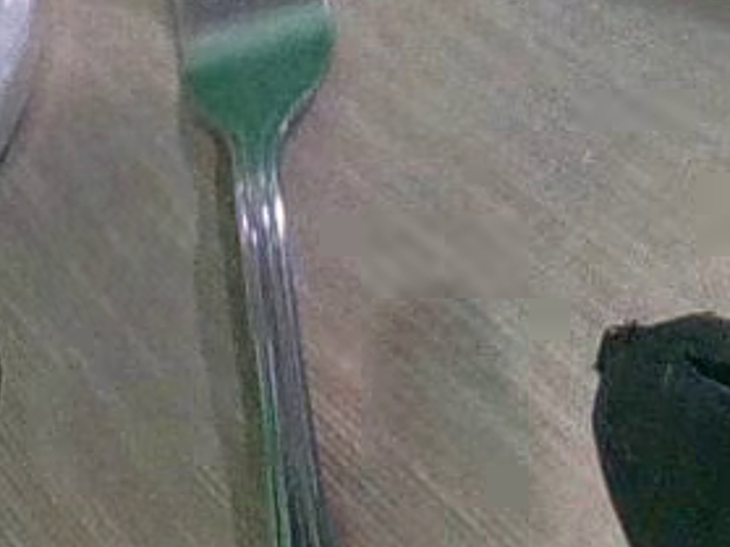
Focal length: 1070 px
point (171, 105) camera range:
17.8 centimetres
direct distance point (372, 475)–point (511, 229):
4.1 centimetres
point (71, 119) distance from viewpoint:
18.1 centimetres
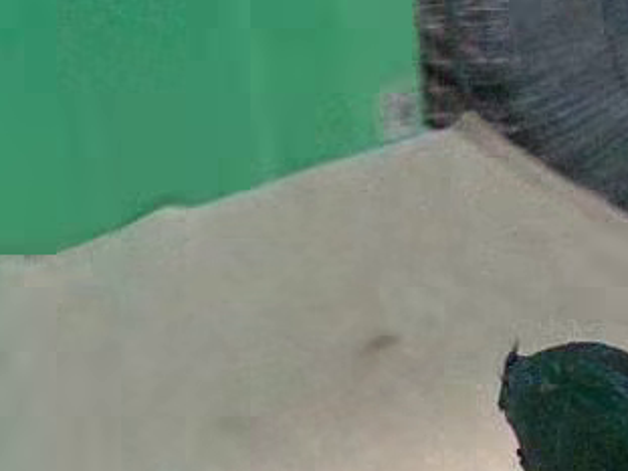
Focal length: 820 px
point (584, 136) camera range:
58.7 centimetres
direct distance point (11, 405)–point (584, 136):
43.6 centimetres
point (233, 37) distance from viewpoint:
37.3 centimetres
